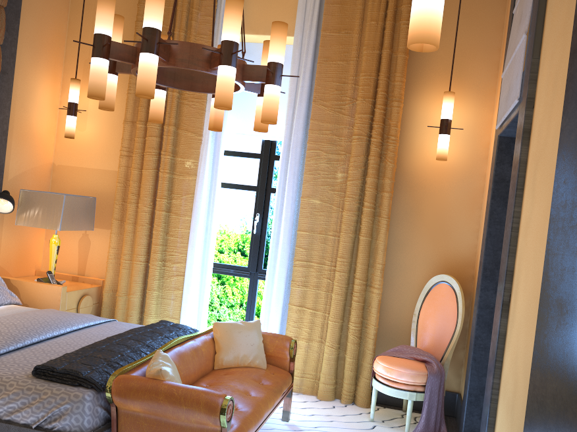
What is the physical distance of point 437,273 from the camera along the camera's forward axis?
474 centimetres

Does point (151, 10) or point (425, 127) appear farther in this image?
point (425, 127)

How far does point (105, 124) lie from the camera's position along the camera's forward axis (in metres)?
5.43

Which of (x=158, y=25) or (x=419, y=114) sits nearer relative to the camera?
(x=158, y=25)

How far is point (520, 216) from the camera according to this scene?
2.84 metres

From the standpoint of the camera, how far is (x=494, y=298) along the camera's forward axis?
12.7 feet

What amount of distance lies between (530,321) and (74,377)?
2111mm

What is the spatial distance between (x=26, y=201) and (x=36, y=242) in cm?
75

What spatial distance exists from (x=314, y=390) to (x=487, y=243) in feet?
6.27

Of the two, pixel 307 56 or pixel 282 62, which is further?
pixel 307 56

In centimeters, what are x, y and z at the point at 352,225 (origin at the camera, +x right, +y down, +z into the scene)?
(51, 8, 468)

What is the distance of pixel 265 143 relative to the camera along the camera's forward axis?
533 centimetres

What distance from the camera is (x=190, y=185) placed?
5.07 meters

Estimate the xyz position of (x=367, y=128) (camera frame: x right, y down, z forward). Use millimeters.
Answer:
(630, -701, 4676)

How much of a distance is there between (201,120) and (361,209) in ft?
5.19

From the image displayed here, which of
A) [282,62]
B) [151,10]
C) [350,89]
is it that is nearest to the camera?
[151,10]

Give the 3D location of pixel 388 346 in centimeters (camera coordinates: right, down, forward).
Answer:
(83, 108, 481)

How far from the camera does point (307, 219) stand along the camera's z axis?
483 centimetres

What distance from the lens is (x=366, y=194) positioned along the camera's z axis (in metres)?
4.67

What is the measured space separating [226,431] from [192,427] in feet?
0.55

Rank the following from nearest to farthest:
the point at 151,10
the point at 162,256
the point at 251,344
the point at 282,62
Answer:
the point at 151,10 → the point at 282,62 → the point at 251,344 → the point at 162,256

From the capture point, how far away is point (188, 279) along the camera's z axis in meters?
5.04

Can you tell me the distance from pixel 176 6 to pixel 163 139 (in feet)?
3.83
